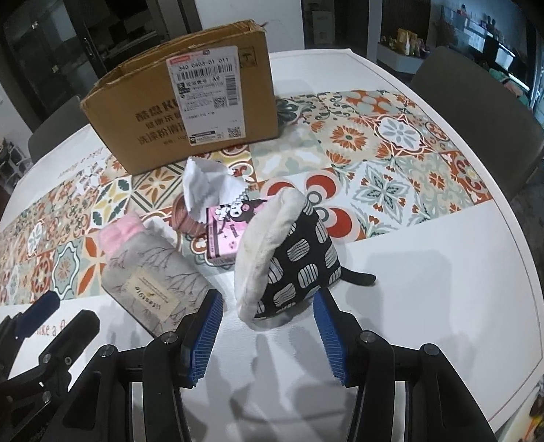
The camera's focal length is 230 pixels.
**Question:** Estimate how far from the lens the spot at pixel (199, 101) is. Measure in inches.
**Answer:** About 8.8 in.

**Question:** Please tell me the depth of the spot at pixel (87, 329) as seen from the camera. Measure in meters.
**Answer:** About 0.090 m.

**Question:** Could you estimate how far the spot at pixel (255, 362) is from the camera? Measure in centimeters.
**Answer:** About 16.0 cm.

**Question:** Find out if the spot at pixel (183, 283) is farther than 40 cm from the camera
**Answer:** No.

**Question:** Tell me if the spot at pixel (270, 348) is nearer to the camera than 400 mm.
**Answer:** Yes.

